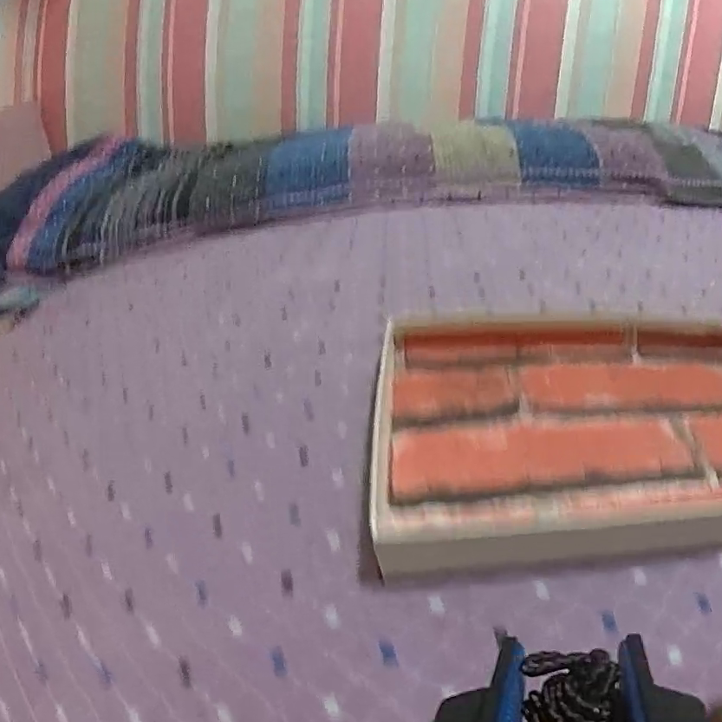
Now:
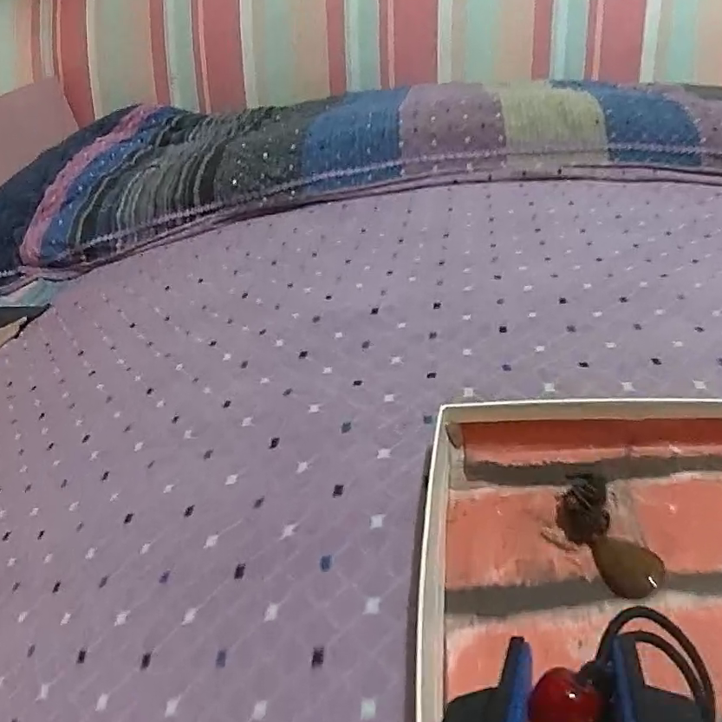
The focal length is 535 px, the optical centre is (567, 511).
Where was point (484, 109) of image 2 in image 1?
[417, 143]
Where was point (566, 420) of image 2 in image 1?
[474, 329]
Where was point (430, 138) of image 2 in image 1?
[373, 167]
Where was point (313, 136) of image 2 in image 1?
[273, 164]
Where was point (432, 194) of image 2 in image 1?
[372, 215]
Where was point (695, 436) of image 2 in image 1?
[565, 341]
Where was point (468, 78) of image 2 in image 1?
[402, 117]
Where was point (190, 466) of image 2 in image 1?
[200, 379]
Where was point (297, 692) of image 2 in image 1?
[287, 477]
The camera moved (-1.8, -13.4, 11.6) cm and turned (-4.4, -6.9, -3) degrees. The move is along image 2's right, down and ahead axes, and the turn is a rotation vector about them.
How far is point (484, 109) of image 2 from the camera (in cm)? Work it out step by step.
Match in image 1: (417, 143)
Lens distortion: too large to triangulate
Depth ~ 67.3 cm
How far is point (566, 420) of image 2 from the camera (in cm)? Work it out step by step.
Match in image 1: (474, 329)
Lens distortion: too large to triangulate
Depth ~ 29.8 cm
